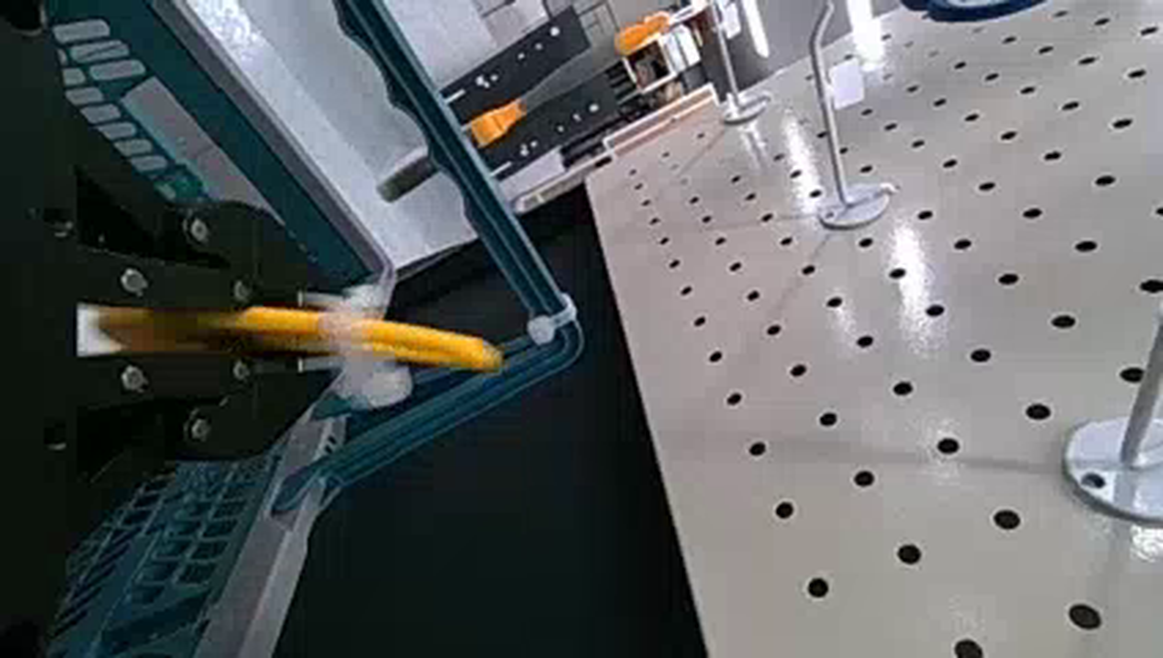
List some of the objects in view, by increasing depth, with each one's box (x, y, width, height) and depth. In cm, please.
- teal plastic crate: [49, 0, 533, 658], 21.0 cm
- metal stand: [809, 0, 88, 228], 30.1 cm
- metal stand: [710, 0, 61, 126], 44.2 cm

